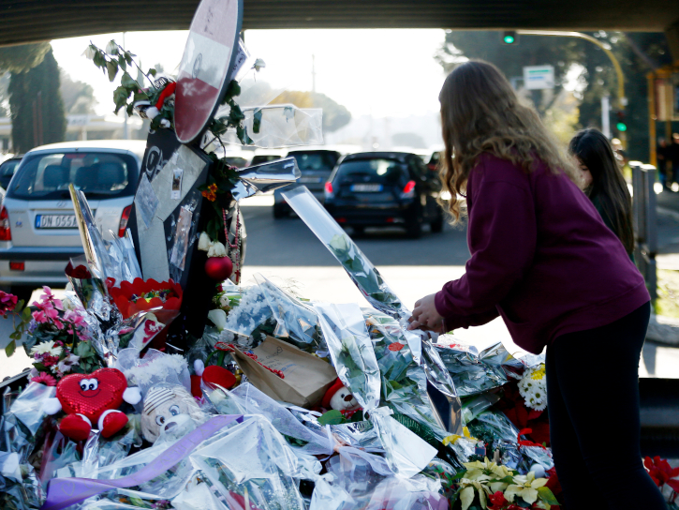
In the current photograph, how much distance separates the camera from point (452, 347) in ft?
11.9

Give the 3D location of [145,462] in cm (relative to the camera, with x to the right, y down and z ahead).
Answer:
(-67, 72, 250)

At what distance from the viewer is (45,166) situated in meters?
7.57

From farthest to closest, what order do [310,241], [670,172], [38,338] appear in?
1. [670,172]
2. [310,241]
3. [38,338]

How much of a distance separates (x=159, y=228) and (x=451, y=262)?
788 cm

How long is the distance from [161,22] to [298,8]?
352 centimetres

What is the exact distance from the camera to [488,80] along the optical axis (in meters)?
2.12

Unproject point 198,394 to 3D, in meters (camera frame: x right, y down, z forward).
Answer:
(-0.61, 0.60, 3.12)

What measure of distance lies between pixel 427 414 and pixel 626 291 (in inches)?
48.6

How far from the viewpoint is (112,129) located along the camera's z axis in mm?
46875

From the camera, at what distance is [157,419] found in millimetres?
2745

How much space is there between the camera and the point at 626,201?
11.7 ft

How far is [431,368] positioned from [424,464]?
29.0 inches

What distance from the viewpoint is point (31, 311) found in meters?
3.48

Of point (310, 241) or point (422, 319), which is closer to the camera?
point (422, 319)

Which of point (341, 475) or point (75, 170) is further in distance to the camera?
point (75, 170)

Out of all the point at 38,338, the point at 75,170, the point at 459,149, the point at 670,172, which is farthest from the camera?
the point at 670,172

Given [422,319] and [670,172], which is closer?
[422,319]

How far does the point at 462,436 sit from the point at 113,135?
4939cm

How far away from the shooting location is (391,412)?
2816mm

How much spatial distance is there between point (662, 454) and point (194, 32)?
298 centimetres

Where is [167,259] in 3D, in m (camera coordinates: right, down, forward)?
(-0.87, 0.02, 3.65)

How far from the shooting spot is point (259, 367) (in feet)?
9.96
